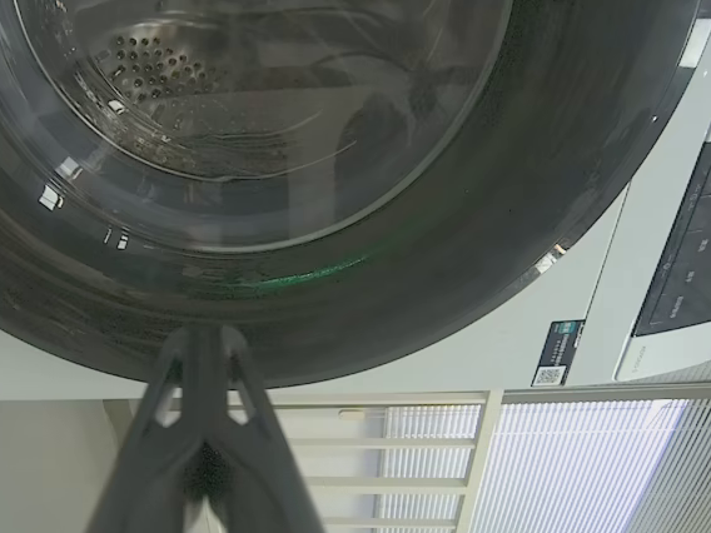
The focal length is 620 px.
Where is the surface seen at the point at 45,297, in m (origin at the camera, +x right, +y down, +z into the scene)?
(-0.191, 0.021, 0.355)

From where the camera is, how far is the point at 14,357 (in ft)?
1.36

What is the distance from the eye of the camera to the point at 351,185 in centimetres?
39.4

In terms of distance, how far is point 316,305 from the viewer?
0.38 meters

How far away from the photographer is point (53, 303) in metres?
0.36

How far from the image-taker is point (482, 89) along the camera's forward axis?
1.165 ft

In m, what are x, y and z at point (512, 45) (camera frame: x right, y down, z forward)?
(0.078, -0.113, 0.336)

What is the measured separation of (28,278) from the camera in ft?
1.14

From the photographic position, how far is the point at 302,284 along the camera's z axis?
38.6 cm

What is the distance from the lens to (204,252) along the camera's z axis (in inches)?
15.15

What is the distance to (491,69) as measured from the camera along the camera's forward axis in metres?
0.35
